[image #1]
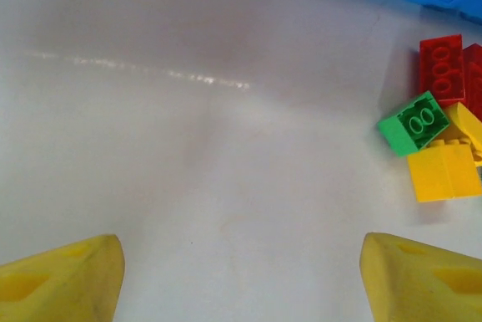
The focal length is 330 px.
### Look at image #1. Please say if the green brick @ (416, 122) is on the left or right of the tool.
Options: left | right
right

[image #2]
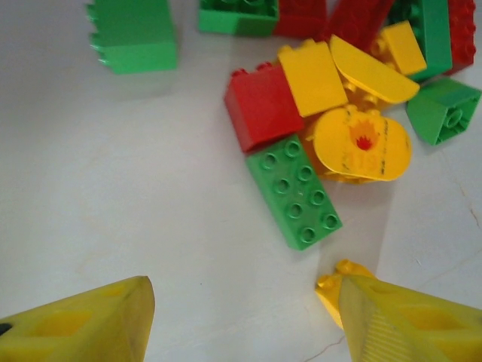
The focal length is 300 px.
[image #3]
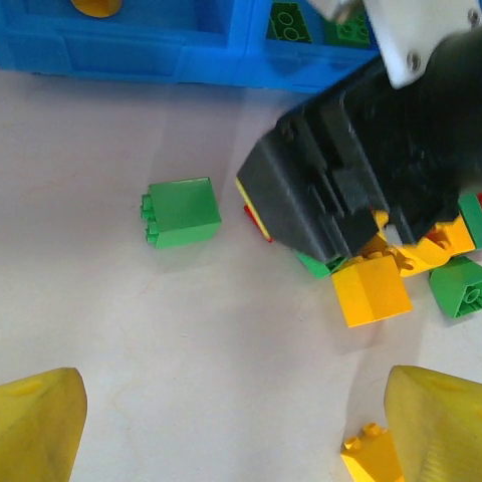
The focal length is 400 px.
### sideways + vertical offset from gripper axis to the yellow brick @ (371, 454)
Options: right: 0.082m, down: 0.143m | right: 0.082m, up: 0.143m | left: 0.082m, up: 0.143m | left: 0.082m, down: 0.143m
right: 0.082m, down: 0.143m

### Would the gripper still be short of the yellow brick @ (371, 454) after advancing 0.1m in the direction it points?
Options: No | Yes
No

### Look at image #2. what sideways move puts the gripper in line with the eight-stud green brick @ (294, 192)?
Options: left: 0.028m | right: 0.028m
right: 0.028m

